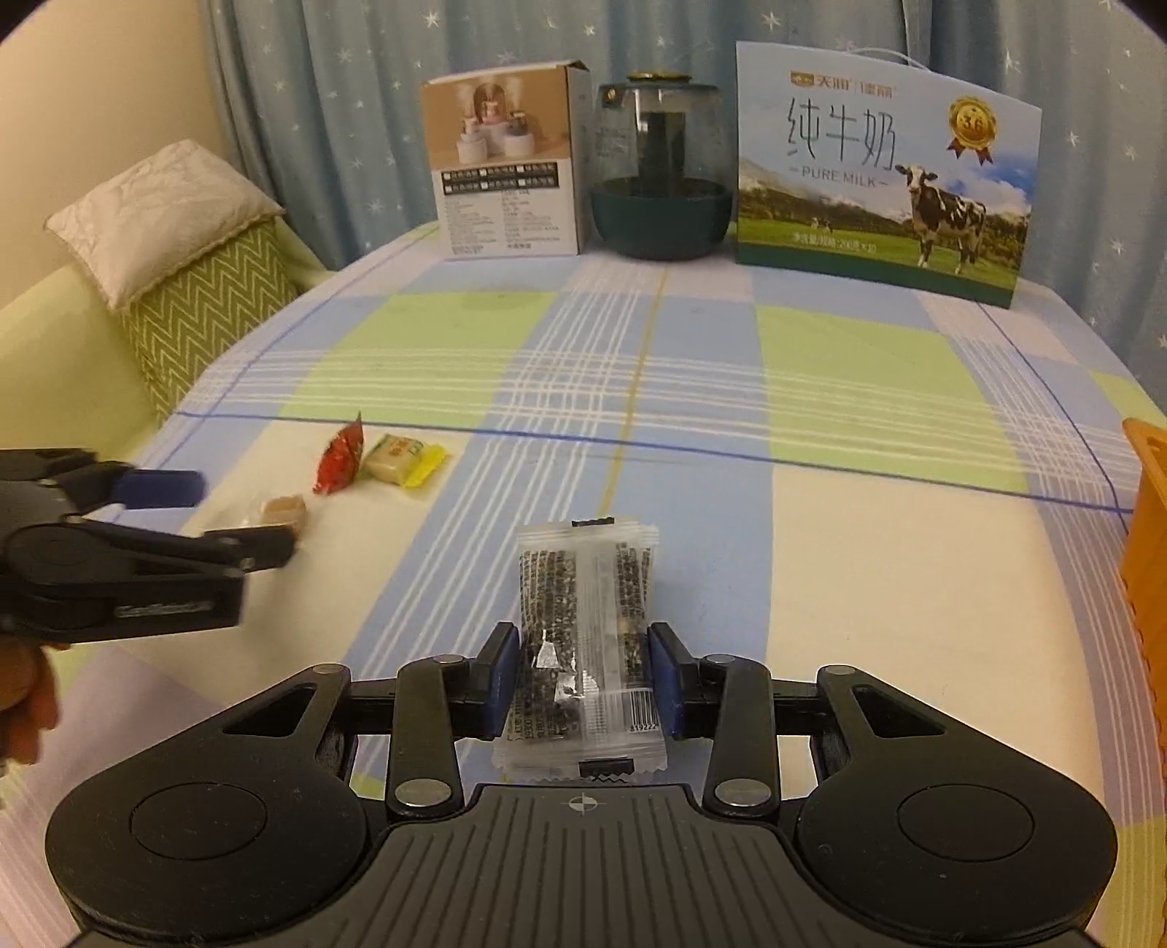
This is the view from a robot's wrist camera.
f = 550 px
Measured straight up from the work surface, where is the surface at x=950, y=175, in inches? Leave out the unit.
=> 4
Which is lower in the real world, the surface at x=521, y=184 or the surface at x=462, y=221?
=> surface at x=462, y=221
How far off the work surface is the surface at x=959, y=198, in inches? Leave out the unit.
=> 4
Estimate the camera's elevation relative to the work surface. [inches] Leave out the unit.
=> 6
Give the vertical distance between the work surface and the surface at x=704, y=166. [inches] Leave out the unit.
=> 3
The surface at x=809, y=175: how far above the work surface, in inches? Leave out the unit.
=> 3
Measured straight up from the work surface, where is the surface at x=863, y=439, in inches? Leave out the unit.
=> 0
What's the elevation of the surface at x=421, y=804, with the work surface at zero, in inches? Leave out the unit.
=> 4
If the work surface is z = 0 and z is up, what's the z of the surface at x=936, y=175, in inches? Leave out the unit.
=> 4
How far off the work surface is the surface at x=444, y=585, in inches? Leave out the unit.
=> 0
